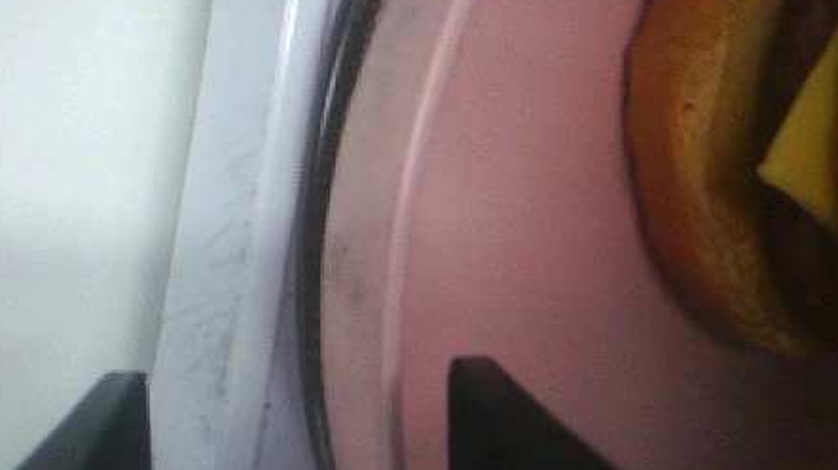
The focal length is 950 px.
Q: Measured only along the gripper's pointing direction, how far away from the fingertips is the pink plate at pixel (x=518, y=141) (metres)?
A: ~0.074 meters
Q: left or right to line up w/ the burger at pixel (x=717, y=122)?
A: right
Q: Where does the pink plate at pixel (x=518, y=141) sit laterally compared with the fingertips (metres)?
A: 0.046 meters right
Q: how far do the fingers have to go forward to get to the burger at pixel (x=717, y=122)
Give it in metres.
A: ~0.069 meters
